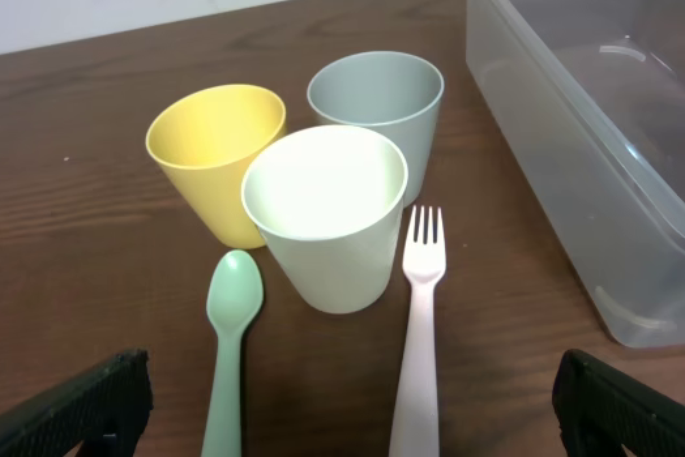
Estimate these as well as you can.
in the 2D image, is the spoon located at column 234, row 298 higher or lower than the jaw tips Higher.
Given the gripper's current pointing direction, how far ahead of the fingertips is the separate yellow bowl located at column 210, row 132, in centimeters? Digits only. 19.6
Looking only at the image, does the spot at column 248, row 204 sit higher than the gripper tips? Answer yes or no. Yes.
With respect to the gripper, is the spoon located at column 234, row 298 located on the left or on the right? left
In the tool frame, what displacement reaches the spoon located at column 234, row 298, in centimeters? 6.5 left; 7.7 down; 13.3 forward
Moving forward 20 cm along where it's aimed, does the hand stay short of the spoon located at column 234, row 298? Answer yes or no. No.
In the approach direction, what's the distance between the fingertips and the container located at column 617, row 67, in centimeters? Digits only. 32.4
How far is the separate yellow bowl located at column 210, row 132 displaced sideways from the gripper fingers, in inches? 3.4 left
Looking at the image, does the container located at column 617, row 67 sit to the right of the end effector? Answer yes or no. Yes.
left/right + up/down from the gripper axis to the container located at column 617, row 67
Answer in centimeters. 24.0 right; 3.2 up
